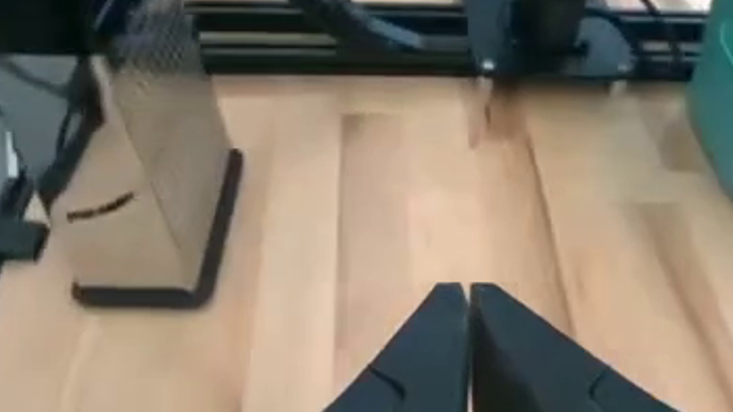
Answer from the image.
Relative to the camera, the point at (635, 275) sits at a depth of 16.2 inches.
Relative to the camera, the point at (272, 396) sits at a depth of 14.2 inches.
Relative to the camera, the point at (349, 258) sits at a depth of 16.5 inches.
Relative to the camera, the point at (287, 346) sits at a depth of 14.9 inches.
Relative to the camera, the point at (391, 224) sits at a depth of 17.1 inches.
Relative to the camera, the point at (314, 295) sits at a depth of 15.8 inches.
